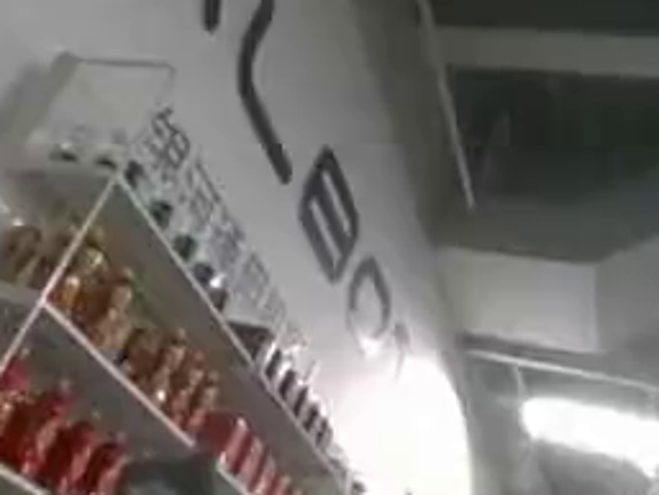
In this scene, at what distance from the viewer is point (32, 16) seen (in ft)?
7.371

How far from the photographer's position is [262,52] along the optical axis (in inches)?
128.24

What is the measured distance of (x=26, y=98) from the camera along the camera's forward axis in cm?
225.4

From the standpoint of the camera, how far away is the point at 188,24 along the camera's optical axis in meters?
2.842

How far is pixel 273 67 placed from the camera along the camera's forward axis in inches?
131.01

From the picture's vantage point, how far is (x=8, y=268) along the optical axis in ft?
6.628

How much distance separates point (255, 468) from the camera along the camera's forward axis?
3.142 m

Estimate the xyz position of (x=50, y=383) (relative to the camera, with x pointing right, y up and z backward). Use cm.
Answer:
(-68.8, -33.5, -209.7)

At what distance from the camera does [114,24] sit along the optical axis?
8.289 ft

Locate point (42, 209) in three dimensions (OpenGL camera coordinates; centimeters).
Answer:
(-70.9, 9.4, -211.1)

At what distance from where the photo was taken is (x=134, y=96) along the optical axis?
7.444ft

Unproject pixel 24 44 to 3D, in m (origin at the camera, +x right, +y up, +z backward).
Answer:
(-0.797, 0.527, -2.238)

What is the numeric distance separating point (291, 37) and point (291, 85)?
19.2 centimetres
